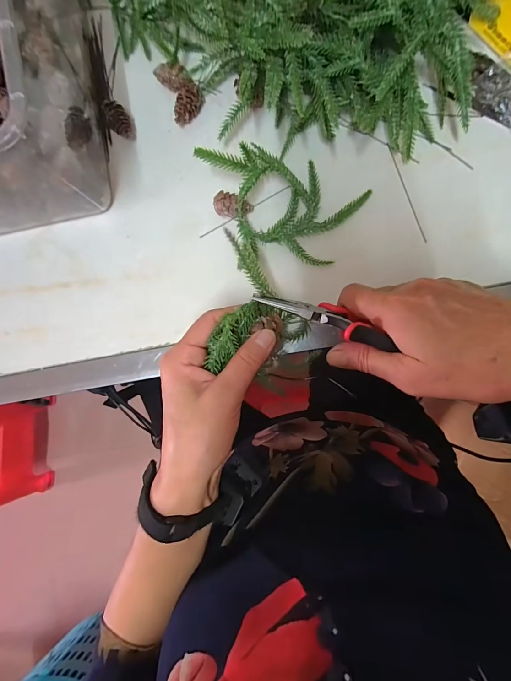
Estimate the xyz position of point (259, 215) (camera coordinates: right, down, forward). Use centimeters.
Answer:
(0.4, -12.3, 32.4)

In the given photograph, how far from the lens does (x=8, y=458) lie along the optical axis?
3.294 feet

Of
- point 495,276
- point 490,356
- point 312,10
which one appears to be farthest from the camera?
point 495,276

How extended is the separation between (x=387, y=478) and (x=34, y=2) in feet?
1.617

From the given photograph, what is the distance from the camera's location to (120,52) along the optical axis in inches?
13.24

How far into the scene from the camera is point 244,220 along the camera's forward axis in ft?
0.978

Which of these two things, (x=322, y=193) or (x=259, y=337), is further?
(x=322, y=193)

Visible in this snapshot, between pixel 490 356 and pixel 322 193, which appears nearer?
pixel 490 356

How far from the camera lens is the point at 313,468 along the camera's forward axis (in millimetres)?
306

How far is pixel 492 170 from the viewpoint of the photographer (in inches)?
11.72

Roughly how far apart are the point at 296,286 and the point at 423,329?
147mm

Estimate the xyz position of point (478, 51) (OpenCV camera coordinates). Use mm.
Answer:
(202, -262, 299)

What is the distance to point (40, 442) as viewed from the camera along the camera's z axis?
1128mm

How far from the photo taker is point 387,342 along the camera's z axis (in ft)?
0.685

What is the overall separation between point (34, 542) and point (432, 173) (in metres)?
2.372

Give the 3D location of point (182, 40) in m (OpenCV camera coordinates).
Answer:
(-0.071, -0.292, 0.320)

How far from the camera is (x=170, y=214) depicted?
0.332 meters

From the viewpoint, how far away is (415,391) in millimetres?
193

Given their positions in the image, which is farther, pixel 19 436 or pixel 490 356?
pixel 19 436

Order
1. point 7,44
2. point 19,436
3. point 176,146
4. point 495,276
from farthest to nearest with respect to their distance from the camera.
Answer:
point 19,436
point 176,146
point 495,276
point 7,44

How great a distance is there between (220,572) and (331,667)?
0.355ft

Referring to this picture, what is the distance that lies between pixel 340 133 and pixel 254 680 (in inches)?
16.05

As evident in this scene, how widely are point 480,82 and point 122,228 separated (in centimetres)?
35.9
